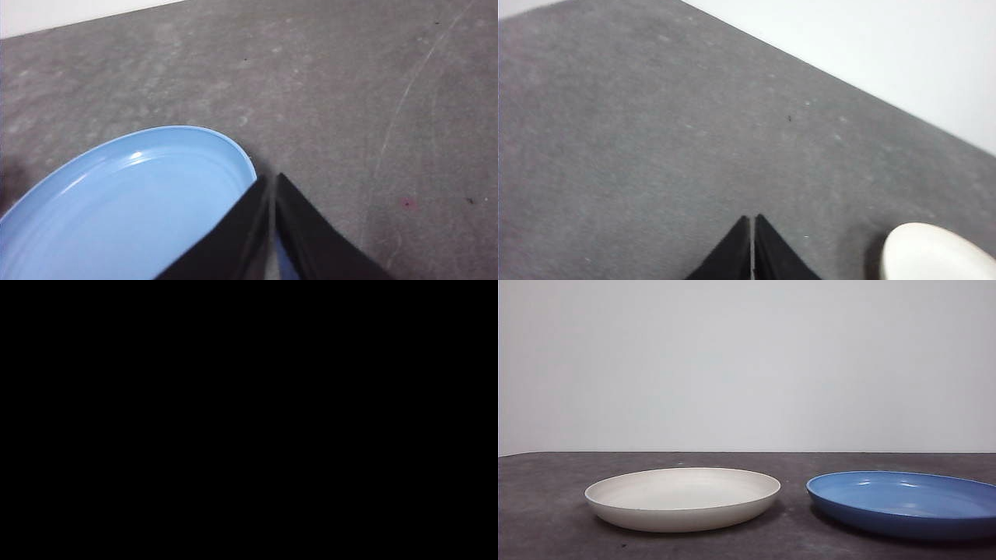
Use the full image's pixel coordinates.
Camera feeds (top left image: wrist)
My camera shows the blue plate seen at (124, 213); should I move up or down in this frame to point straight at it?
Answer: Down.
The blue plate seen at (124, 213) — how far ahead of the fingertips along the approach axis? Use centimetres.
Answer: Approx. 13.2 centimeters.
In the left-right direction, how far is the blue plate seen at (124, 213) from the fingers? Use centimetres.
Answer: Left by 11.3 centimeters.
